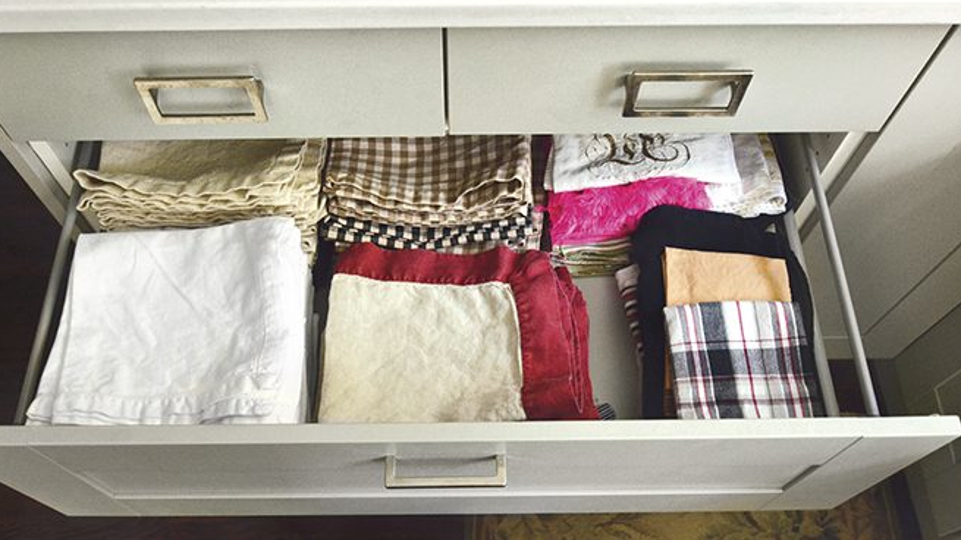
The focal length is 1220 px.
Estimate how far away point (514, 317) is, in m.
1.063
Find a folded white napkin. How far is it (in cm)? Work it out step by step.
Pixel: (182, 329)
Endpoints: (44, 370), (305, 294)
Size in pixels = sqrt((305 - 44)^2 + (370 - 294)^2) = 272 px
True size ≈ 22.6 cm
Distance from the camera = focal length * true size / size in pixels = 1220 * 22.6 / 272 = 101.4 cm
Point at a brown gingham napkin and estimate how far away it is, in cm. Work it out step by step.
Pixel: (430, 179)
Endpoints: (324, 181), (530, 178)
Size in pixels = sqrt((530 - 324)^2 + (181 - 178)^2) = 206 px
True size ≈ 18.5 cm
Distance from the camera = focal length * true size / size in pixels = 1220 * 18.5 / 206 = 109.6 cm
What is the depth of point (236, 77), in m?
0.938
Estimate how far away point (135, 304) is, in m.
1.032
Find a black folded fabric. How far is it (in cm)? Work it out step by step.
Pixel: (709, 241)
Endpoints: (643, 333), (773, 216)
Size in pixels = sqrt((773 - 643)^2 + (333 - 216)^2) = 175 px
True size ≈ 15.7 cm
Distance from the camera = focal length * true size / size in pixels = 1220 * 15.7 / 175 = 109.5 cm
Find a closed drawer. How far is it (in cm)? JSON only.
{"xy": [273, 60], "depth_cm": 93.2}
